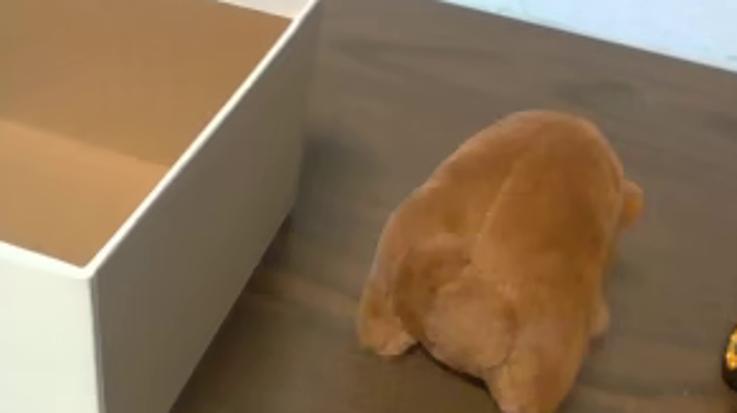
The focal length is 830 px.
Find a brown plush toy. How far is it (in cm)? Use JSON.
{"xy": [502, 231], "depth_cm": 27.1}
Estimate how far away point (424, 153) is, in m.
0.43
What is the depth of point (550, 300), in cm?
27.4
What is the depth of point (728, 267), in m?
0.39
